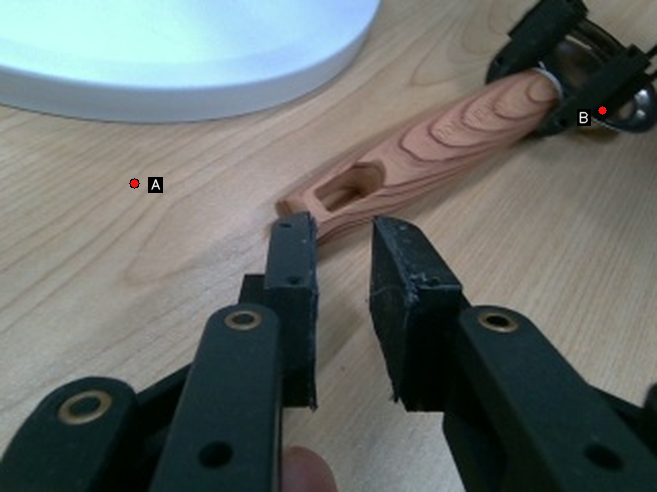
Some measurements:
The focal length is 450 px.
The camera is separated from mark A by 10.9cm.
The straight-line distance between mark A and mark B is 16.4cm.
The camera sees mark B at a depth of 16.9cm.
